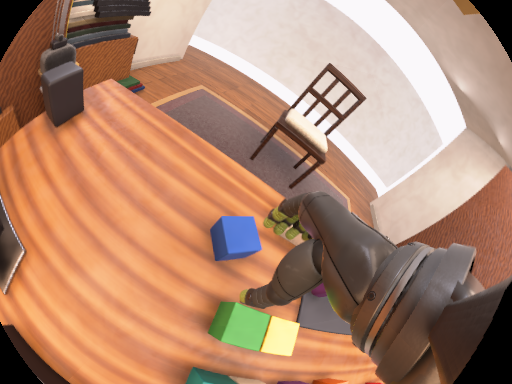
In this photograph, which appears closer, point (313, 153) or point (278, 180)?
point (313, 153)

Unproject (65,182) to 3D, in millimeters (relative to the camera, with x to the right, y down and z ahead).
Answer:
(-325, -16, 164)

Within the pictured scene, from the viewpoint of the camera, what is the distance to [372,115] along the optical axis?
4326 millimetres

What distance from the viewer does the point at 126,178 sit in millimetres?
244

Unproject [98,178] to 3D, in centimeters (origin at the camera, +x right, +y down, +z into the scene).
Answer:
(-27.1, -2.3, 21.0)

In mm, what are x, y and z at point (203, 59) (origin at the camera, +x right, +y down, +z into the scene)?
(-1107, -2794, 2781)

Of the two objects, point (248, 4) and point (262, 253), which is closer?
point (262, 253)

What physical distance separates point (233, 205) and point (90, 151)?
31.8 centimetres

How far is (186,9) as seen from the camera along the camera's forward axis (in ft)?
4.395

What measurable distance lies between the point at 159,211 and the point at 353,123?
19.920 feet

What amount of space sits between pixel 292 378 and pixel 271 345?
152 millimetres

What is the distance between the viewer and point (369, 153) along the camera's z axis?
5.194m

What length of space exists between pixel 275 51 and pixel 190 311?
588.0 centimetres

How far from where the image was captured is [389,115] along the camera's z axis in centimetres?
406.6

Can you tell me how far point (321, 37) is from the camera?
3.301m

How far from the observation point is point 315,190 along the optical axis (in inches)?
80.69

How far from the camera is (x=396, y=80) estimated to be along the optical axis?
10.642ft

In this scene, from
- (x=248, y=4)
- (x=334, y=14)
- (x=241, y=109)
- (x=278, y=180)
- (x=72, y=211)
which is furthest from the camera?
(x=248, y=4)

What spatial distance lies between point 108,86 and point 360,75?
583.1 cm

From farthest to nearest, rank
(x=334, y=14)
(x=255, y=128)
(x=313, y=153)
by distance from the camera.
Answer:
1. (x=334, y=14)
2. (x=255, y=128)
3. (x=313, y=153)

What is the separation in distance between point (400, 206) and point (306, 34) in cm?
506.2

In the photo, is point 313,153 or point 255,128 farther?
point 255,128

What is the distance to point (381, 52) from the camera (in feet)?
9.499
